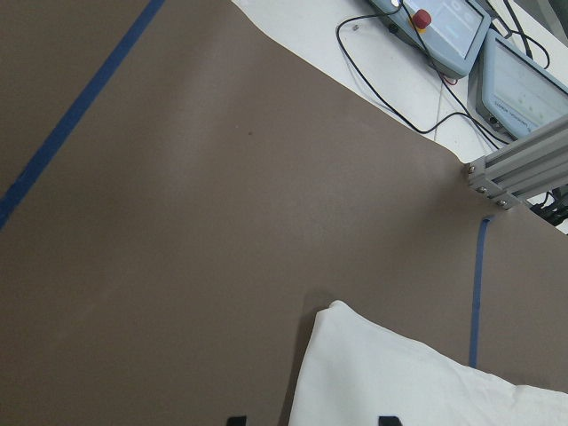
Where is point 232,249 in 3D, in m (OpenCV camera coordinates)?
(-0.040, 0.026, 0.312)

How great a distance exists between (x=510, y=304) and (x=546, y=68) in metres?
0.690

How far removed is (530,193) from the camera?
449mm

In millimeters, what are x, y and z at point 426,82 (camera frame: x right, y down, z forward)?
(236, -220, 686)

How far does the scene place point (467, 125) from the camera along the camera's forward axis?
2.291 ft

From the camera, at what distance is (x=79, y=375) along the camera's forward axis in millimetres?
241

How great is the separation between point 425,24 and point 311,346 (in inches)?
22.41

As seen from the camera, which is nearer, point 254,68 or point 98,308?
point 98,308

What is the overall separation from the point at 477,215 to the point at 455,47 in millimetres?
385

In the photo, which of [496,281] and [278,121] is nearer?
[278,121]

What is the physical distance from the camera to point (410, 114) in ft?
2.095

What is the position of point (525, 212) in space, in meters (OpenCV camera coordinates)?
(0.297, -0.004, 0.506)

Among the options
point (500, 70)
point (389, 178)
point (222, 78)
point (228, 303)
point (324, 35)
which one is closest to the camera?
point (228, 303)

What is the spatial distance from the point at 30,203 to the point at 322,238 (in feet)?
0.710

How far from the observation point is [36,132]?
0.905 ft

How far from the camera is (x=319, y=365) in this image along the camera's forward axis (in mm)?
311

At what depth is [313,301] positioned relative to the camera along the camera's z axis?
329 millimetres

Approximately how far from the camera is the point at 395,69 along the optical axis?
0.659m

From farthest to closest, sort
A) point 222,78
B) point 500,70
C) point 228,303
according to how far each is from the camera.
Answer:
point 500,70 → point 222,78 → point 228,303

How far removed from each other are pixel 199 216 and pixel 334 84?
0.212 metres

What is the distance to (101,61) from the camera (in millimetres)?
315

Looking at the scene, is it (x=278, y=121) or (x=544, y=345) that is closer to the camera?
(x=278, y=121)

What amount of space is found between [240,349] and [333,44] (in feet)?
1.585
